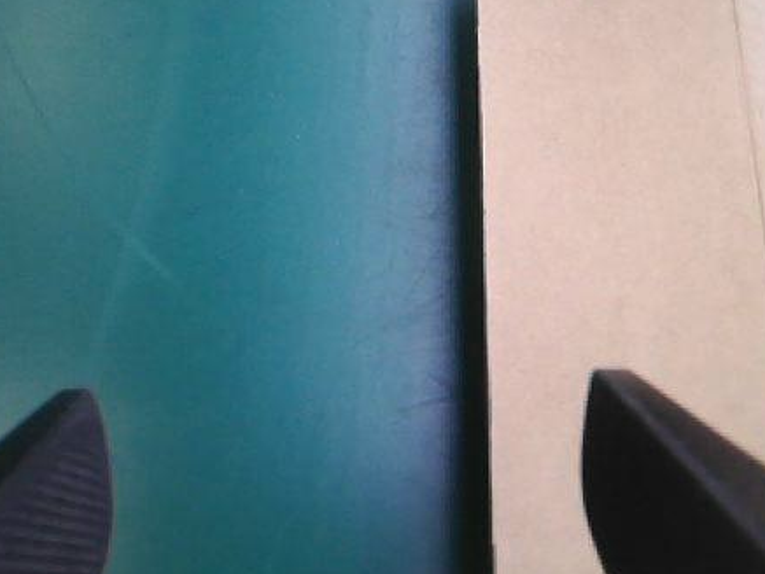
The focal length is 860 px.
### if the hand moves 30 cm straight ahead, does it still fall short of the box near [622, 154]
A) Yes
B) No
B)

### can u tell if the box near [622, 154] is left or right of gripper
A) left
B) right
B)

